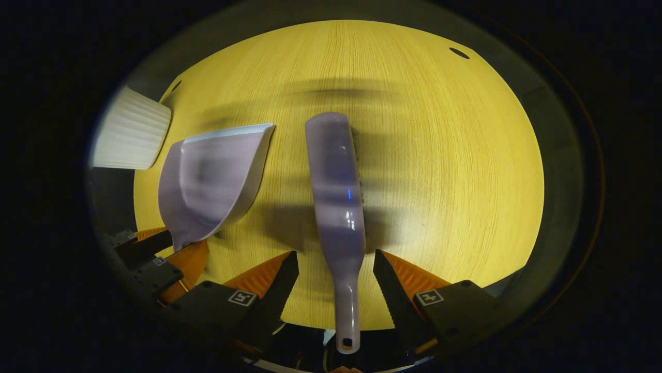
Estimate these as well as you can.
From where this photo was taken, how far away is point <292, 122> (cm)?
16.3

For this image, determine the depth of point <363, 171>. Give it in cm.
15.5

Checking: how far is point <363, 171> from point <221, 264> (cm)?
23.3

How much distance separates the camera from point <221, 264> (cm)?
17.2

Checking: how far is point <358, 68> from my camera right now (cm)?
16.1

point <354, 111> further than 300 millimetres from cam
no

